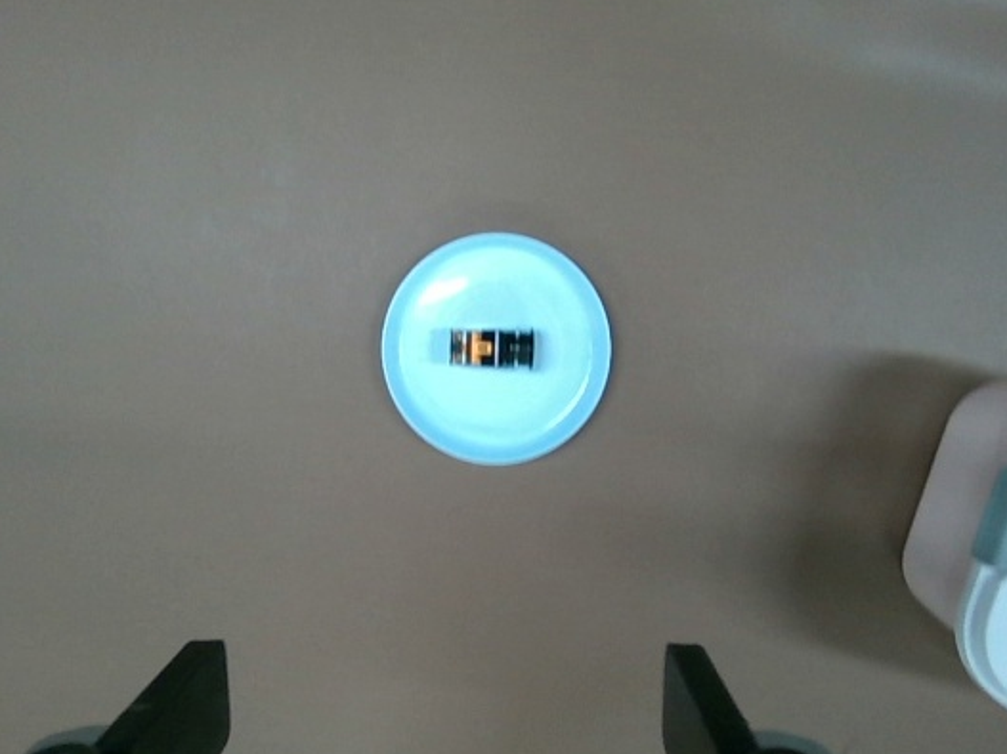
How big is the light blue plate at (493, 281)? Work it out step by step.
True size ≈ 18.7 cm
Edges: (496, 233), (496, 464)
Size in the image = 464 - 233 = 231 px
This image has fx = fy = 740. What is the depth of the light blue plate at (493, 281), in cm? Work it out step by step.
Depth = focal length × true size / size in the image = 740 × 18.7 / 231 = 59.9 cm
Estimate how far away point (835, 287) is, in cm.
59.4
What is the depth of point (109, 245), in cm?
62.3
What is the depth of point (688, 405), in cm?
61.1
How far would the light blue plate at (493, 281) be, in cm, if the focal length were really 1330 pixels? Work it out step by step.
Depth = focal length × true size / size in the image = 1330 × 18.7 / 231 = 107.7 cm
